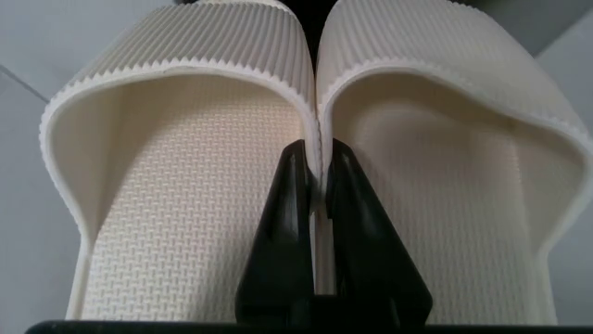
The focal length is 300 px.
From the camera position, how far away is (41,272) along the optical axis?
0.701 m

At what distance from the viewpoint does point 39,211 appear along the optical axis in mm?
745

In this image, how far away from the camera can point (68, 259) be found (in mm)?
710

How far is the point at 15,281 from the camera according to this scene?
0.696 m
